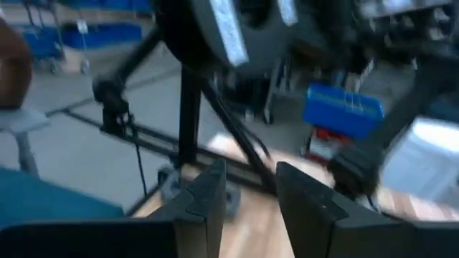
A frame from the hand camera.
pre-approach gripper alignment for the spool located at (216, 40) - 0.6 inches left / 2.2 inches up
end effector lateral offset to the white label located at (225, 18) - 0.5 inches left
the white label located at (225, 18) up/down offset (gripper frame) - 2.6 inches up
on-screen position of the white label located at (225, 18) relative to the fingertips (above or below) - above
